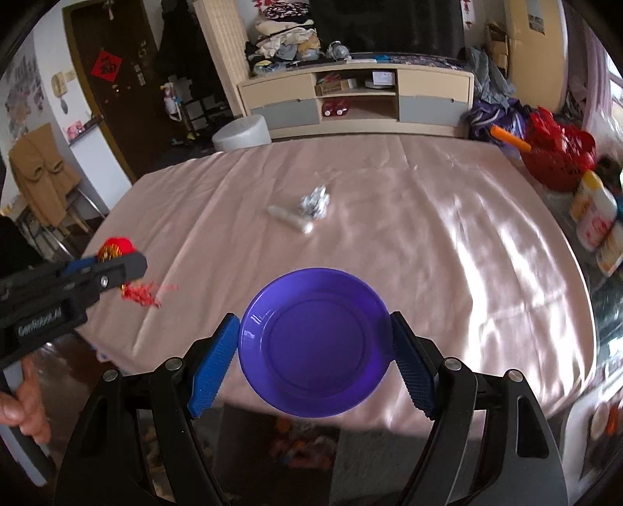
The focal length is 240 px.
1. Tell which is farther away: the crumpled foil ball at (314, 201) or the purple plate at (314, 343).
The crumpled foil ball is further.
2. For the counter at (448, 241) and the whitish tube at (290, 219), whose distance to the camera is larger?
The whitish tube lies farther out.
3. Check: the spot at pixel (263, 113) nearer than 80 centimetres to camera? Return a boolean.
False
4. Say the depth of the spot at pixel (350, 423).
That's 16.7 centimetres.
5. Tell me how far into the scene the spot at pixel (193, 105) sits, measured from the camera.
It's 167.1 centimetres away.
